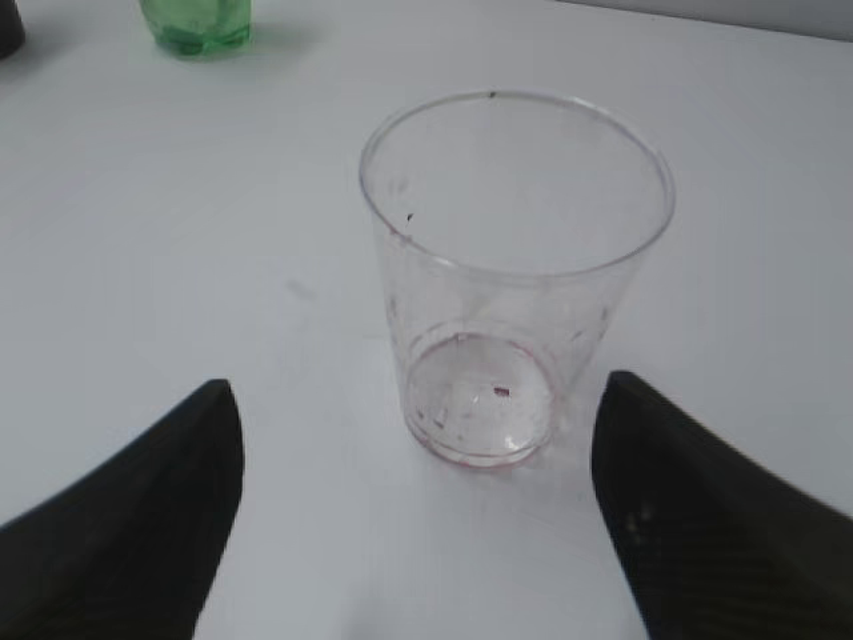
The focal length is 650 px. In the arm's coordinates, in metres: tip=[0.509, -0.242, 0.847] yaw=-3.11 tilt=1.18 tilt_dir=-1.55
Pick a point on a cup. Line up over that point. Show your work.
Cup: at (513, 280)
Going straight down, the gripper lands at: (413, 587)
Error right in the picture ≈ 0.018 m
Error up in the picture ≈ 0.027 m
Picture right, in the arm's axes = (cos(yaw), sin(yaw)) = (cos(-3.11), sin(-3.11)) = (-1.000, -0.032)
Picture up, in the arm's axes = (-sin(yaw), cos(yaw)) = (0.032, -1.000)
Move = error right * picture right + error up * picture up = 0.018 * (-1.000, -0.032) + 0.027 * (0.032, -1.000) = (-0.017, -0.028) m
New position = tip + move = (0.509, -0.242) + (-0.017, -0.028) = (0.492, -0.270) m
Length of the move = sqrt((-0.017)^2 + (-0.028)^2) = 0.033 m
Lined up already (within 0.02 m)? 0.033 >= 0.02, so no
